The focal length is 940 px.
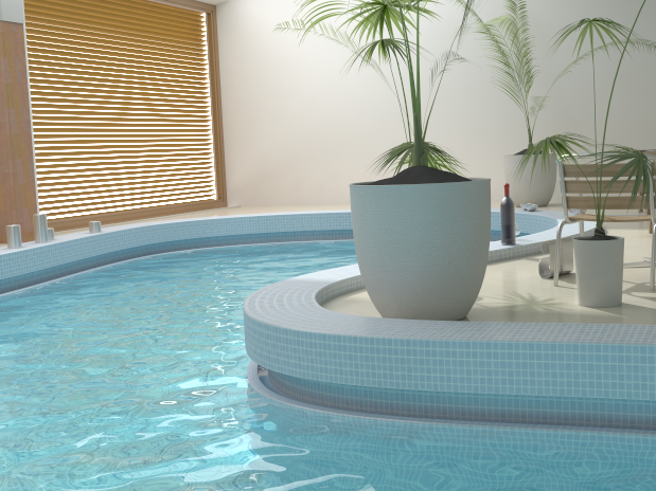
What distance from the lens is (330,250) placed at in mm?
9992

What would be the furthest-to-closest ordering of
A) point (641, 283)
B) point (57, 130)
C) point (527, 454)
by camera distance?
point (57, 130)
point (641, 283)
point (527, 454)

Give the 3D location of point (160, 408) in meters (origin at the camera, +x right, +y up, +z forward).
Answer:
(-0.71, -0.69, 4.07)

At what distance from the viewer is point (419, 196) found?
13.3 ft

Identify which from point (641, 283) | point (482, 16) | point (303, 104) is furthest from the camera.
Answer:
point (303, 104)

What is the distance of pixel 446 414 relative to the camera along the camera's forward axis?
3670mm

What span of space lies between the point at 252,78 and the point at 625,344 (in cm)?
1124

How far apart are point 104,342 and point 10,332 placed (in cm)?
85

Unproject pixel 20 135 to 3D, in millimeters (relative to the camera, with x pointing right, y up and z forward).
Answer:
(-3067, 1101, 9660)

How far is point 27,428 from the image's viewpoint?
390cm

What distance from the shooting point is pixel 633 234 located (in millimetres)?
7660

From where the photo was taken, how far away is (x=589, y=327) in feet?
11.8

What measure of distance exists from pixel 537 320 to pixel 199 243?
7070mm

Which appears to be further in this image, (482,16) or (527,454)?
(482,16)

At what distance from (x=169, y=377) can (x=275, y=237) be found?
6515 millimetres

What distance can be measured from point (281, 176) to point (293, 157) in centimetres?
34

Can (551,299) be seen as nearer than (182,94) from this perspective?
Yes

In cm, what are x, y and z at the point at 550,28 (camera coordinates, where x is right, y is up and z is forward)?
(291, 285, 1207)

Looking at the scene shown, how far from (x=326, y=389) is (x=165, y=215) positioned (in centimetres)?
924

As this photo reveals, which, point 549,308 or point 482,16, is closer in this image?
point 549,308

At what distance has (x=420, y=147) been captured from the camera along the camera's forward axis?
4.34m

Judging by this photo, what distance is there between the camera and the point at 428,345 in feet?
11.7

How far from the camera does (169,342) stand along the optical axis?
217 inches
